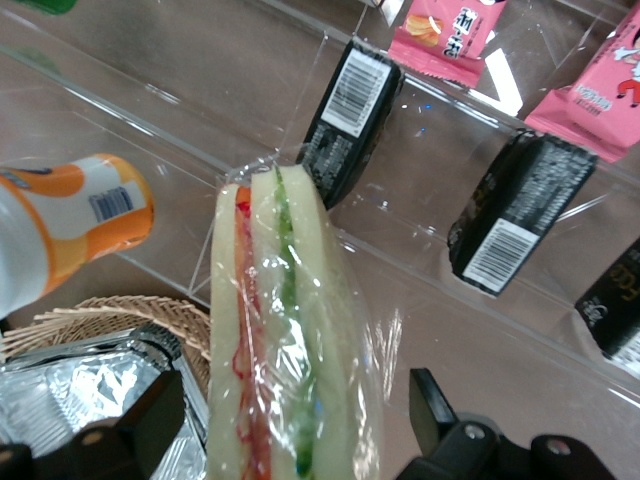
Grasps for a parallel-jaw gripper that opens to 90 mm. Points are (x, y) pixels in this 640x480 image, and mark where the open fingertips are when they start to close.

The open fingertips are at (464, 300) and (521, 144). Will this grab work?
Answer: No

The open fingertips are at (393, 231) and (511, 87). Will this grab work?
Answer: No

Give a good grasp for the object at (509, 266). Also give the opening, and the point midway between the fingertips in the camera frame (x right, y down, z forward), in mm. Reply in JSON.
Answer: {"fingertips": [[437, 171], [588, 225]], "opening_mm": 78, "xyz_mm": [95, -21, 194]}

